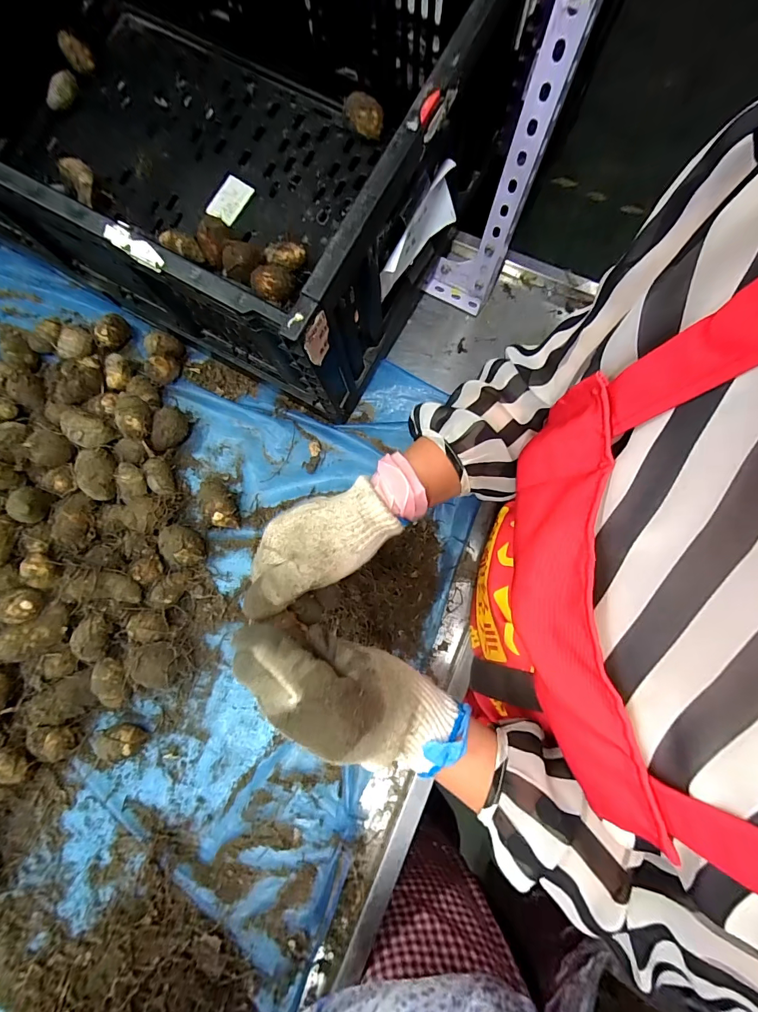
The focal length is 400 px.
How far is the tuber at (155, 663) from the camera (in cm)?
42.0
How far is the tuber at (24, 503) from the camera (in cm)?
40.7
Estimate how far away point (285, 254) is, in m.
0.482
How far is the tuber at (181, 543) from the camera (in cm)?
44.7
